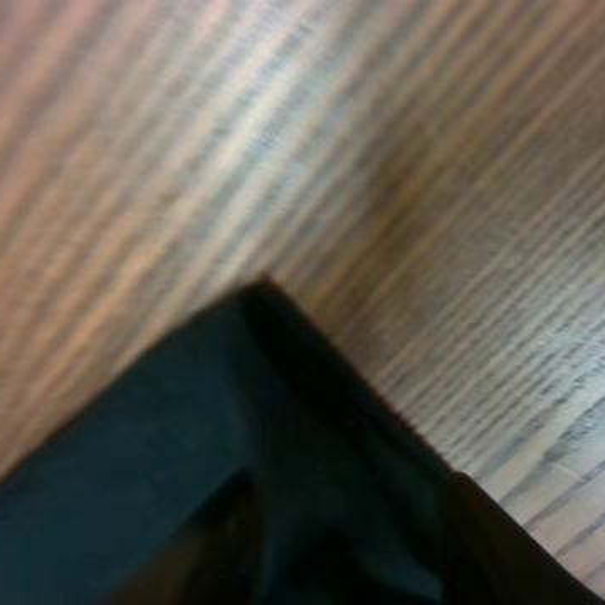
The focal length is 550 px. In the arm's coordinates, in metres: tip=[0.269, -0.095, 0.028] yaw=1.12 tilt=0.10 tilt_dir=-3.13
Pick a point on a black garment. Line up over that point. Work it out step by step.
Black garment: at (202, 446)
Where the gripper would land: (355, 393)
Gap right in the picture ≈ -0.039 m
Gap up in the picture ≈ -0.016 m
Picture right, in the arm's axes = (cos(yaw), sin(yaw)) = (cos(1.12), sin(1.12)) = (0.436, 0.900)
Picture up, in the arm's axes = (-sin(yaw), cos(yaw)) = (-0.900, 0.436)
Move = gap right · picture right + gap up · picture up = -0.039 · (0.436, 0.900) + (-0.016) · (-0.900, 0.436) = (-0.003, -0.042) m
Target = tip + move = (0.269, -0.095) + (-0.003, -0.042) = (0.266, -0.137) m
Length of the move = √((-0.003)² + (-0.042)²) = 0.042 m
Already lined up (within 0.02 m)? 0.042 ≥ 0.02, so no
